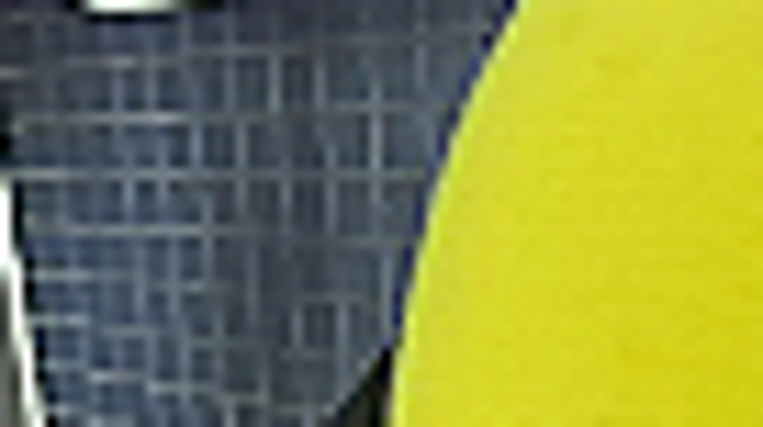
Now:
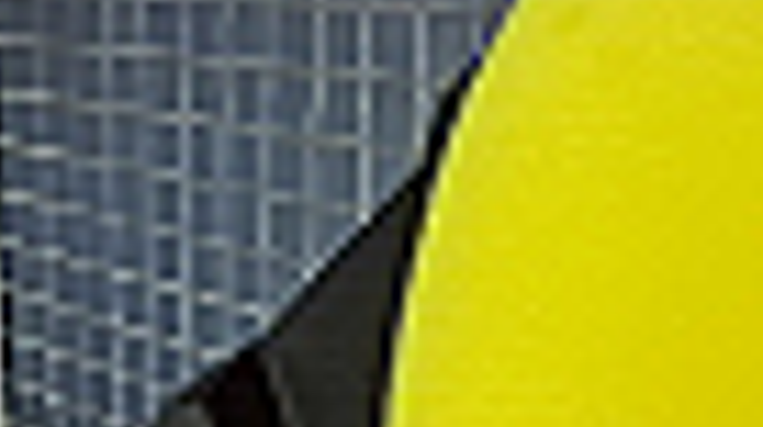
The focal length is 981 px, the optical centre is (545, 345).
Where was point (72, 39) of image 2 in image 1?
[93, 168]
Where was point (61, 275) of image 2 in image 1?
[103, 391]
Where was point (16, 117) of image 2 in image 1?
[46, 247]
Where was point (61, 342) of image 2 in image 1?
out of view
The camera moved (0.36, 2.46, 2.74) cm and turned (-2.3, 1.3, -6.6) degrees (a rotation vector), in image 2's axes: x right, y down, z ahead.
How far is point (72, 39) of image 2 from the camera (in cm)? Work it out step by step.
In image 1: (93, 168)
Lens distortion: small
With the camera's turn undone = (93, 168) rotated by (2.3, -1.3, 6.6) degrees = (88, 72)
Shift in y = 72 - 39 = 33 px
Pixels from centre = 72 - 345 = -273 px
Depth = (focal length · move down - pixels from centre · move ahead) / shift = (981 · 2.46 - (-273) · 2.74) / 33 = (2413.26 - (-748.02)) / 33 = 3161.28 / 33 = 95.8 cm
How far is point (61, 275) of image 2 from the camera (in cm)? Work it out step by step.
In image 1: (103, 391)
Lens distortion: small
With the camera's turn undone = (103, 391) rotated by (2.3, -1.3, 6.6) degrees = (76, 299)
Shift in y = 299 - 275 = 24 px
Pixels from centre = 299 - 345 = -46 px
Depth = (focal length · move down - pixels from centre · move ahead) / shift = (981 · 2.46 - (-46) · 2.74) / 24 = (2413.26 - (-126.04)) / 24 = 2539.3 / 24 = 105.8 cm
